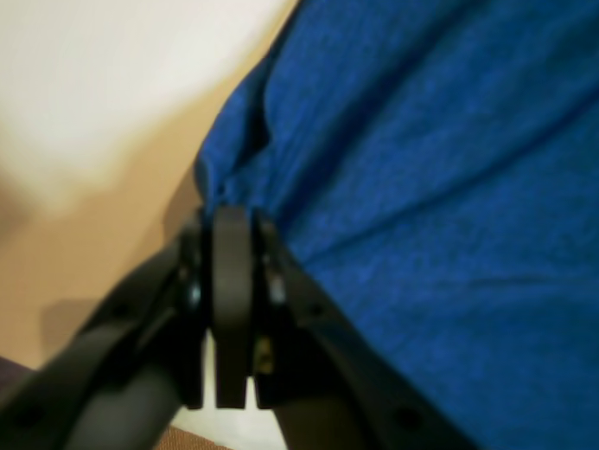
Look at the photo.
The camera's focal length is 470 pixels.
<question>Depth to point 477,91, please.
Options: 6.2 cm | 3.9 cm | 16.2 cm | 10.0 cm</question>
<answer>16.2 cm</answer>
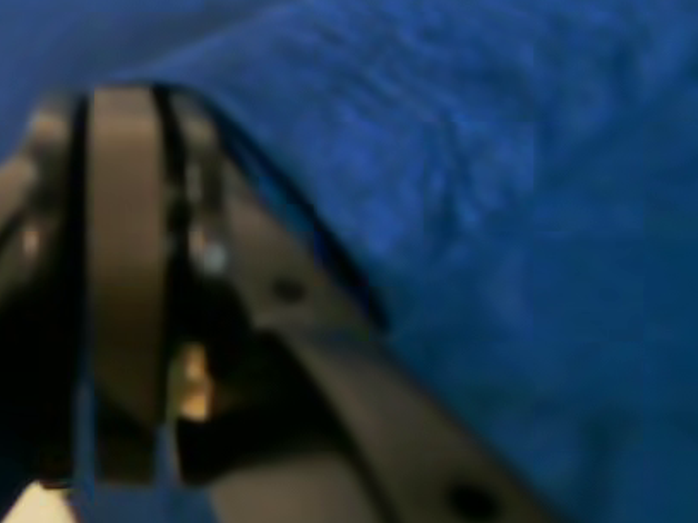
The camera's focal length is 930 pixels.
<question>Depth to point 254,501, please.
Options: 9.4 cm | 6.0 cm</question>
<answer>9.4 cm</answer>
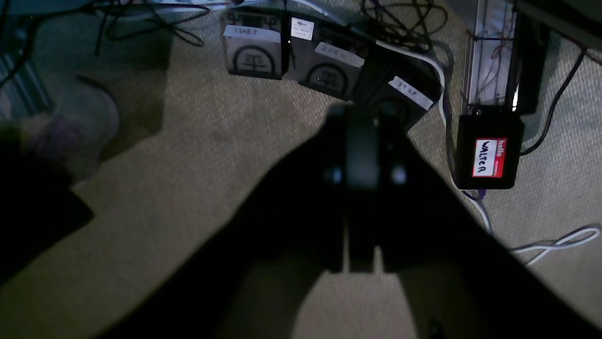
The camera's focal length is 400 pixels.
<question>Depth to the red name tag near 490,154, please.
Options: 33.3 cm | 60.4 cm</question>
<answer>60.4 cm</answer>
